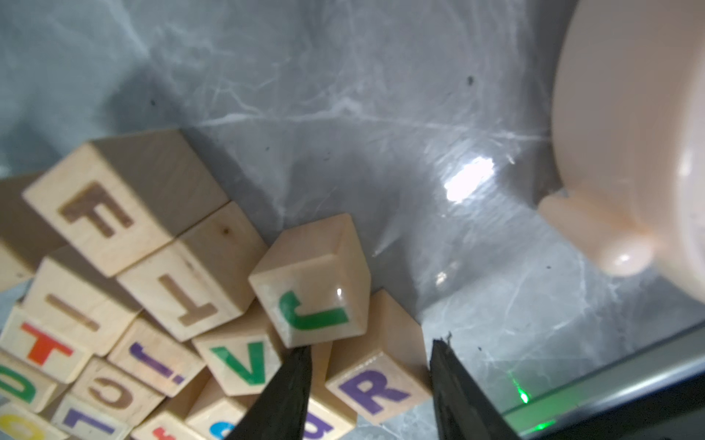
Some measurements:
How far are the pincers' tips from the light-wood letter block located at (133, 188)? I need it in centimeters. Just the number. 8.9
